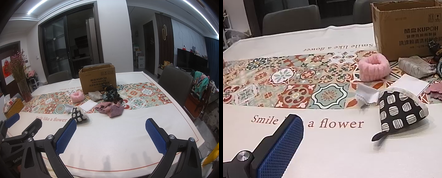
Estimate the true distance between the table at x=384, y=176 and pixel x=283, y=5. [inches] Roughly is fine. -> My estimate is 79 inches.
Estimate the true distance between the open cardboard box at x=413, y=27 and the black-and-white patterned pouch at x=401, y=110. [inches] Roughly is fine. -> My estimate is 10 inches.
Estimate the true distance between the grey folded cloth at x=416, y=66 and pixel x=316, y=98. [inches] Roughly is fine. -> My estimate is 10 inches.
